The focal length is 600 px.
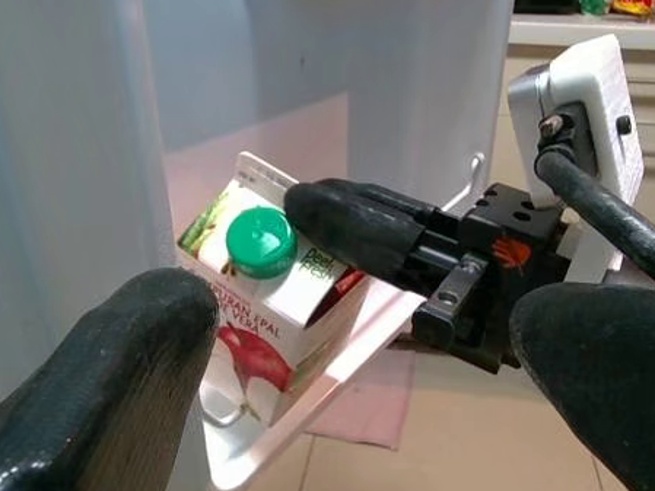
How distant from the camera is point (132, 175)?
164mm

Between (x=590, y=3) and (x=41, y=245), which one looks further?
(x=590, y=3)

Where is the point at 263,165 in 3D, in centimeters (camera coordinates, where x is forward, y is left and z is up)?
(24.1, 2.5, 3.2)

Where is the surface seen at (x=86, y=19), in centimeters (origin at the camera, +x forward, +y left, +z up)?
(14.7, 5.9, 5.5)

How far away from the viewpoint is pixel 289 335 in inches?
9.09

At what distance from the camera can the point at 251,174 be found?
0.805 ft

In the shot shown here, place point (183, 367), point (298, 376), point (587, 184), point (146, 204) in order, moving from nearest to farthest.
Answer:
point (183, 367)
point (587, 184)
point (146, 204)
point (298, 376)

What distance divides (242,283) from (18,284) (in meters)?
0.080

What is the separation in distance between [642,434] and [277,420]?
0.678 feet

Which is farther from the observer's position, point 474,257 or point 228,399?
point 228,399

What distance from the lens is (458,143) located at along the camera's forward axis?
43.5 cm

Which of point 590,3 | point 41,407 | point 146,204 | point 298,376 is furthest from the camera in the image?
point 590,3

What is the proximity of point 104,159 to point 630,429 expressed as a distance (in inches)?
5.68

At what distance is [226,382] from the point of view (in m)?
0.263

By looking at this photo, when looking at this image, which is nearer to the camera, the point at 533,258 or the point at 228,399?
the point at 533,258

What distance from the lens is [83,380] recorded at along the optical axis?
65 mm

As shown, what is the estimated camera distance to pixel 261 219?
235mm

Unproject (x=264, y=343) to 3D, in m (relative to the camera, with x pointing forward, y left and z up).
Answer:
(0.240, 0.025, -0.039)

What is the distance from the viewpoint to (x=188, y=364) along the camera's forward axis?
88 mm

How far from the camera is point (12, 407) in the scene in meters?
0.063

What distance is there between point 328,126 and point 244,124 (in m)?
0.073

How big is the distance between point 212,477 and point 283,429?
3.8 cm
